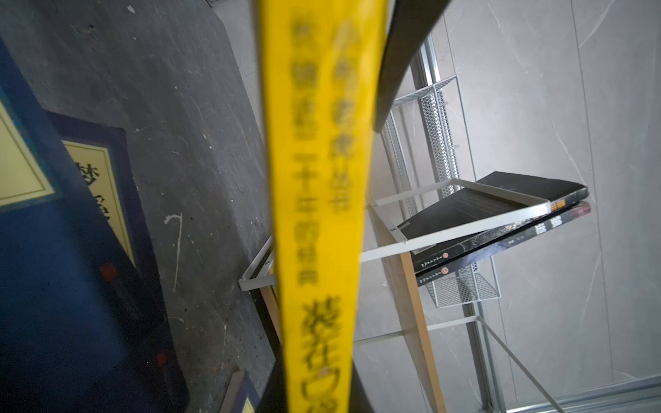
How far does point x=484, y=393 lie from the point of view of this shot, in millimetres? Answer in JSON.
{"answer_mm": 710}
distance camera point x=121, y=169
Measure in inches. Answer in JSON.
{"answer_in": 5.9}
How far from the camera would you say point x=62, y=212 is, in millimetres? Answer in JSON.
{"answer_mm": 99}
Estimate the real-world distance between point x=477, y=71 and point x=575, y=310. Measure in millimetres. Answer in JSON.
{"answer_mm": 633}
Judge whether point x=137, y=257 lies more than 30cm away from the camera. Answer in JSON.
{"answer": false}
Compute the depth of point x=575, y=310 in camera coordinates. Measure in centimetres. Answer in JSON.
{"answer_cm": 66.3}
